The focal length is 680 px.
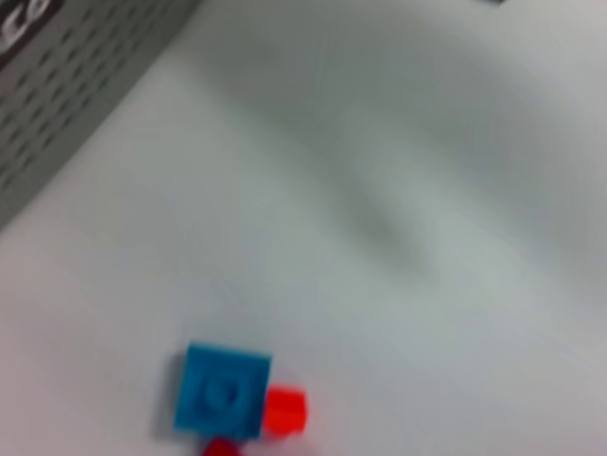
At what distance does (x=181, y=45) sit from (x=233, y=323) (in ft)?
0.421

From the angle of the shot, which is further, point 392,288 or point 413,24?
point 413,24

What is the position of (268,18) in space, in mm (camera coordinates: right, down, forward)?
(-16, -98, 320)

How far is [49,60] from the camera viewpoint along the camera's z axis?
0.679 feet

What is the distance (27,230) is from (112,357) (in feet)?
0.194

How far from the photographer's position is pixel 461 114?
322 millimetres

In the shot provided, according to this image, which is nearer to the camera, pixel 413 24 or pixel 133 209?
pixel 133 209

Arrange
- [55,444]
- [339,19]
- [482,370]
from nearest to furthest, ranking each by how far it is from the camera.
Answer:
[55,444]
[482,370]
[339,19]

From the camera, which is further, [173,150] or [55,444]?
[173,150]

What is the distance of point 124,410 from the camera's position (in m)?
0.249

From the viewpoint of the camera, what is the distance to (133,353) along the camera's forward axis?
0.256m

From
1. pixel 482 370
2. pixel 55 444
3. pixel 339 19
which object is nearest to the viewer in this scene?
pixel 55 444

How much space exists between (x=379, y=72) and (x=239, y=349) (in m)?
0.147

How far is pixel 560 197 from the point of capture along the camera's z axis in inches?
12.48

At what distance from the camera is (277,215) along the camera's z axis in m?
0.286

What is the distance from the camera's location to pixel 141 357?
256 mm

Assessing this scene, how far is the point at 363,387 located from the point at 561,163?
0.146 metres

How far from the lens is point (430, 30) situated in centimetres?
33.6

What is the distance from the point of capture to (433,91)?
0.324 m

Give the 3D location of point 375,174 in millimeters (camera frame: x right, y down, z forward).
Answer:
(32, -24, 302)

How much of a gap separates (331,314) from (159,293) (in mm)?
69

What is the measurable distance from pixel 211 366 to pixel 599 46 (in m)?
0.256

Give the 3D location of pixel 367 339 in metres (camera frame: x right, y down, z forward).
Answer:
(0.026, 0.045, 0.275)
